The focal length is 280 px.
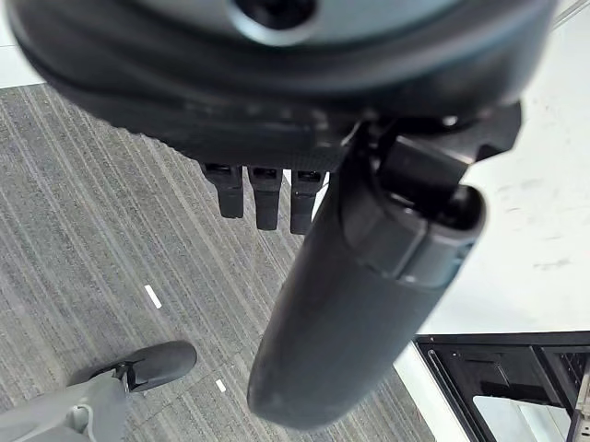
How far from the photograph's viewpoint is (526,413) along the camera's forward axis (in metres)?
0.566

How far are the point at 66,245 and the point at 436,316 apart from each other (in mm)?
778

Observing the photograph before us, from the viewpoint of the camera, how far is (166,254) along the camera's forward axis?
0.615 m

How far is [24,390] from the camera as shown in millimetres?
447

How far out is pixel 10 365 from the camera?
0.446m

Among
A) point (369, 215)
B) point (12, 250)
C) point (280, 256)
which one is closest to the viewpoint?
point (369, 215)

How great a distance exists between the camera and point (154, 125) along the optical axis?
0.185ft

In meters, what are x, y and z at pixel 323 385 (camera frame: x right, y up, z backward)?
(0.004, -0.036, -0.065)

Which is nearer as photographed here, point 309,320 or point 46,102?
point 309,320

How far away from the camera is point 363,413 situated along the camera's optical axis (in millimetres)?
733

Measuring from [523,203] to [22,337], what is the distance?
2.713 ft

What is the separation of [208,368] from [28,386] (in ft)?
0.960

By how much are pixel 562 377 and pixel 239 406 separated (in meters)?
0.619

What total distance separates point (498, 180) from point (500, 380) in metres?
0.433

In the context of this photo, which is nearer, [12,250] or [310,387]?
[310,387]

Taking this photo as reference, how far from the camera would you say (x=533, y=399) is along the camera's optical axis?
21.24 inches

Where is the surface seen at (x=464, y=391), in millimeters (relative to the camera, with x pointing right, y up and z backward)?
(381, -388, -673)

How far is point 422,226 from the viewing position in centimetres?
4.6

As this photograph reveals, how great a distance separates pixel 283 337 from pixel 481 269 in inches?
21.64

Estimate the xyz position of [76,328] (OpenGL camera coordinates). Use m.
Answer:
(-0.416, -0.176, -0.506)

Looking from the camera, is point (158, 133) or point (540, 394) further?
point (540, 394)

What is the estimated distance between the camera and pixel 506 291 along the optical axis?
49.3 cm

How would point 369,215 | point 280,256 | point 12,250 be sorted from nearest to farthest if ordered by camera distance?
point 369,215
point 12,250
point 280,256
